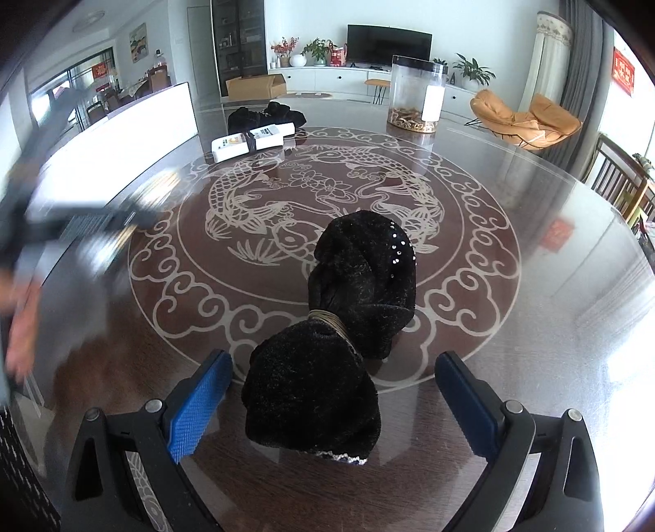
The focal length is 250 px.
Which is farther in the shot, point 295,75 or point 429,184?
point 295,75

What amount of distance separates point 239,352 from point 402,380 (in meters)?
0.080

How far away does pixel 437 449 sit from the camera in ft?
0.285

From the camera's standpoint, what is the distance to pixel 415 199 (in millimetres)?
195

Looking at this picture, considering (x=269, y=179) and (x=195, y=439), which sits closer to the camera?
(x=195, y=439)

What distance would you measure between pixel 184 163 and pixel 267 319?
26.5 centimetres

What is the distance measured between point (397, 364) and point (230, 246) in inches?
5.05

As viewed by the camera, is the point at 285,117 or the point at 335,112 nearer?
the point at 285,117

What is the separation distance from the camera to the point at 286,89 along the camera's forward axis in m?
2.241

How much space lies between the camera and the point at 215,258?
0.154 metres

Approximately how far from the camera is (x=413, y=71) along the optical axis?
238 mm

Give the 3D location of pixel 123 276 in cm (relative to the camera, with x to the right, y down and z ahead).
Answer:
(-16.2, -0.4, 14.7)

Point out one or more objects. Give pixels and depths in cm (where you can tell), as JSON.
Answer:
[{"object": "round glass-topped table", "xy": [532, 286]}, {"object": "clear jar", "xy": [417, 94]}, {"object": "white tied packet", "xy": [251, 141], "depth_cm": 24.3}]

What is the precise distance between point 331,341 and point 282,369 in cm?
2.0

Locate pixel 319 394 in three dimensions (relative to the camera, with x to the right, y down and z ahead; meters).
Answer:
(-0.004, 0.036, 0.075)

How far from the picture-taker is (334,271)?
10.4 cm

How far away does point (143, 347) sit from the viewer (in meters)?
0.114

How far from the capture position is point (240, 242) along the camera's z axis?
0.164 m
